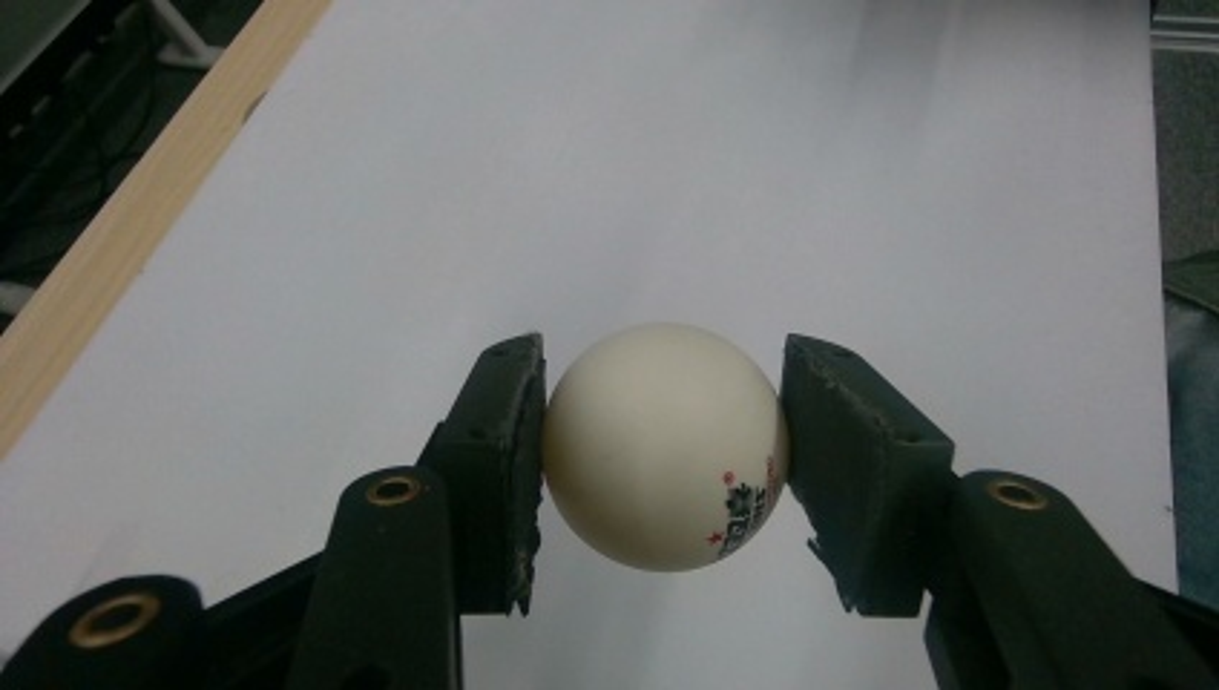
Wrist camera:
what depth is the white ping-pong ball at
approximately 7.6 cm

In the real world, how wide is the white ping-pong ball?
approximately 3.2 cm

